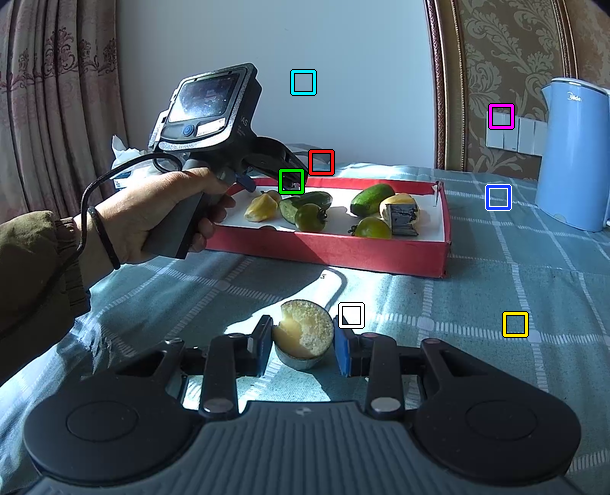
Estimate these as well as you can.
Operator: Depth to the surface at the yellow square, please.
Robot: Roughly 0.169m.
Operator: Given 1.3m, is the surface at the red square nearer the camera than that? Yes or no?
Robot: Yes.
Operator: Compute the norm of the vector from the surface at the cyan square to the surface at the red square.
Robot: Roughly 0.265m in a straight line.
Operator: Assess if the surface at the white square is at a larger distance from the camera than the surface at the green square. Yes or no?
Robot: No.
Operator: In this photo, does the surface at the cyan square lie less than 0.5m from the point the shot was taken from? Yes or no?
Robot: No.
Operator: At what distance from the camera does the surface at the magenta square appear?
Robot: 0.488m.
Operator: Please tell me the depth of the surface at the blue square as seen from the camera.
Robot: Roughly 0.388m from the viewpoint.
